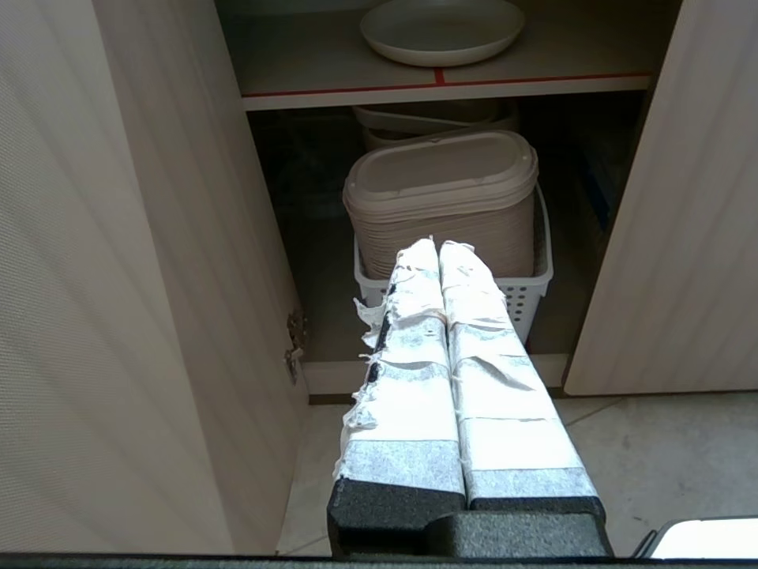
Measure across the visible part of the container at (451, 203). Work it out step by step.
Actual size: about 22.6 cm
Edge pixels: (345, 205), (534, 203)
Apparent size = sqrt((534 - 345)^2 + (205 - 203)^2) = 189 px
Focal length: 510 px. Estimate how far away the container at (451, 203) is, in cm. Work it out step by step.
Distance from the camera = focal length * actual size / apparent size = 510 * 22.6 / 189 = 61.0 cm
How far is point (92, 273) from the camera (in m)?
0.311
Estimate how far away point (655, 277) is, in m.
0.595
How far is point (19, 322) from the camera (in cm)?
26.2
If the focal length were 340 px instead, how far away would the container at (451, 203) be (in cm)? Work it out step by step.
Distance from the camera = focal length * actual size / apparent size = 340 * 22.6 / 189 = 40.7 cm
